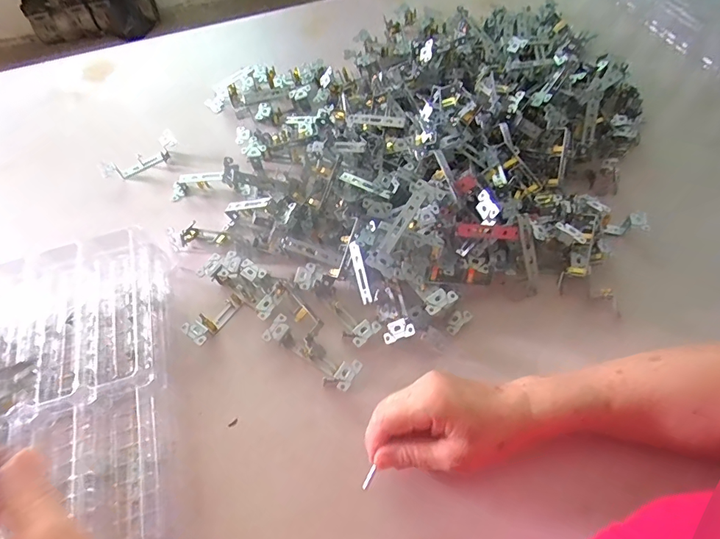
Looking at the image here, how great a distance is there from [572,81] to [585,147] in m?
0.122

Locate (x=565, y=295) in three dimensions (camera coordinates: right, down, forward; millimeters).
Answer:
(224, 29, 472)

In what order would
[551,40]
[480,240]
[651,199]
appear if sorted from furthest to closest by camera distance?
[551,40] → [651,199] → [480,240]

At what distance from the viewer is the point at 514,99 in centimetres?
52.6

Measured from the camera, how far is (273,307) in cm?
46.3

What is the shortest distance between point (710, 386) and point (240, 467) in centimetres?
40.6

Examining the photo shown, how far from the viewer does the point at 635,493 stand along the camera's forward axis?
0.372 metres

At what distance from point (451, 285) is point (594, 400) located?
0.552 feet

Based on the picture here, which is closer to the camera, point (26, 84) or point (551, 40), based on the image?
point (551, 40)

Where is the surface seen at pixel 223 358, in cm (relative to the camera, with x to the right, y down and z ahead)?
(-14.6, 9.5, 46.2)

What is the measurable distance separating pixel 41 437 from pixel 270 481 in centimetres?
20.1

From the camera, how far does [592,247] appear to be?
1.571 ft

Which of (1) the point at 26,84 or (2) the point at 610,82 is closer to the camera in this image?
(2) the point at 610,82

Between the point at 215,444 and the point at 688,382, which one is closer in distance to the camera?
the point at 688,382

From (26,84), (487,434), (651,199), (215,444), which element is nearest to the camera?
(487,434)

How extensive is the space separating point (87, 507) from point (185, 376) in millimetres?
132

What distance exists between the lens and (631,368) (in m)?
0.366

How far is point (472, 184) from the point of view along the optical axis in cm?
46.1

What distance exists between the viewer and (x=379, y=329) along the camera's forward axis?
1.449ft

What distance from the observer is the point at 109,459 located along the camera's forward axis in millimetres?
368

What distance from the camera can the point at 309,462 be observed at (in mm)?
405

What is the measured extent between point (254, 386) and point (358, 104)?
1.284 ft

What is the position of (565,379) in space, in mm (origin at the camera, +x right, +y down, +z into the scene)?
(176, 95, 372)
